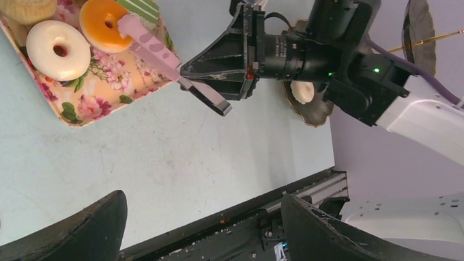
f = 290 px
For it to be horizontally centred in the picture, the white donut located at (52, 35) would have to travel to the right.
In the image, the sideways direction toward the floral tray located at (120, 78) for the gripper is left.
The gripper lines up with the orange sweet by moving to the left.
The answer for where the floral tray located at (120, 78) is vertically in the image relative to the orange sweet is down.
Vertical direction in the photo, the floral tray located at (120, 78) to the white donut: up.
